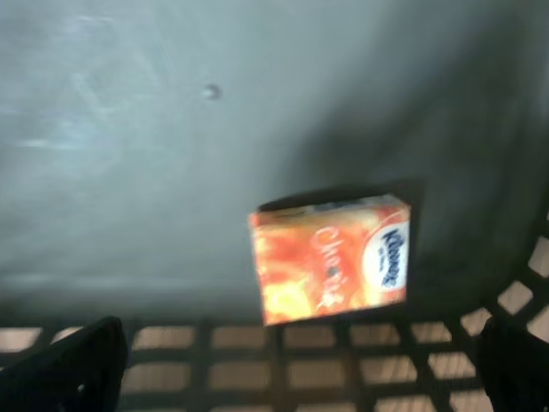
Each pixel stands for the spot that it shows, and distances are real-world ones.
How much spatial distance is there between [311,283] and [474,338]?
104 mm

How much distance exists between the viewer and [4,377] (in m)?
0.066

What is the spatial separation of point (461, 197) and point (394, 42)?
0.296 ft

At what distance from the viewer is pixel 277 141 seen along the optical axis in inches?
7.03

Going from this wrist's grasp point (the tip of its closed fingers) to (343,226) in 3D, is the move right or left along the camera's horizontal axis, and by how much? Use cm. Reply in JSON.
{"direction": "right", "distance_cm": 2.7}

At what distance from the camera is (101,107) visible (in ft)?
0.550

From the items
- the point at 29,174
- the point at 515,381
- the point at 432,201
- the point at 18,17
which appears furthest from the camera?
the point at 432,201

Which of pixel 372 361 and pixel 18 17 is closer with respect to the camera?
pixel 18 17

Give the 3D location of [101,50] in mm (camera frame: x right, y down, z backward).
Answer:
(-72, -65, -160)

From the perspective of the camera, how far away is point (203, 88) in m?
0.168

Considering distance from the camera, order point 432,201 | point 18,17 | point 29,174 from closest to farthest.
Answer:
point 18,17 < point 29,174 < point 432,201

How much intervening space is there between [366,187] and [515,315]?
114mm

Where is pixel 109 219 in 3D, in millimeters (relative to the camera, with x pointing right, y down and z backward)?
(-80, 6, -186)

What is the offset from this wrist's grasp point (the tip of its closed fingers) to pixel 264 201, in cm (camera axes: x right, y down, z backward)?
(-1.0, -3.6, -9.4)

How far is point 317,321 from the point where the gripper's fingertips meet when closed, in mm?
116

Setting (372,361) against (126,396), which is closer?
(126,396)

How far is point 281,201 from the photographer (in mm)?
190

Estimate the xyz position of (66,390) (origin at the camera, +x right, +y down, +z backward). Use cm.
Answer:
(-4.1, 3.7, -7.6)

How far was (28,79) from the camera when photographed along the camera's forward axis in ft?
0.531

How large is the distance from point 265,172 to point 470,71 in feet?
0.369

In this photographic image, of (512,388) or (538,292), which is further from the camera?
(538,292)

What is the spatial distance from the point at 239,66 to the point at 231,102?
0.016 metres

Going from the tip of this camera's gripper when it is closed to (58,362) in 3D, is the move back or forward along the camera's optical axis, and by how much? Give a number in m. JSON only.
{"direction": "back", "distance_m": 0.022}

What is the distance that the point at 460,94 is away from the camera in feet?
0.587

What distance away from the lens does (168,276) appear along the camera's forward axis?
198 mm

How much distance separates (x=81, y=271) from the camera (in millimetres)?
194

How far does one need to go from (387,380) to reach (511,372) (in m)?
0.110
